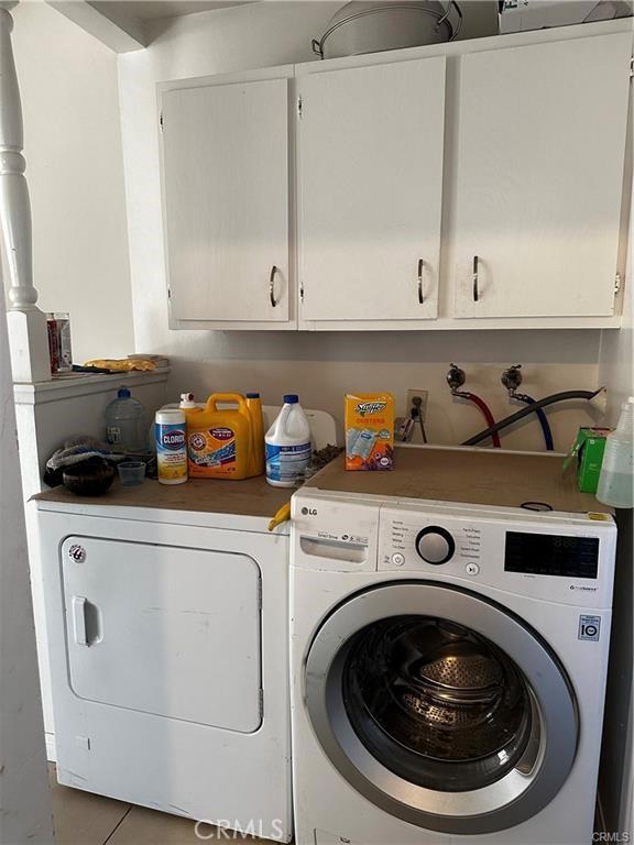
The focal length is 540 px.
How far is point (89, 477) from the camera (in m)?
1.509
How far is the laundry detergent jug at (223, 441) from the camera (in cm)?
170.1
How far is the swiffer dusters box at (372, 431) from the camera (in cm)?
149.7
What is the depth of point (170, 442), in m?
1.640
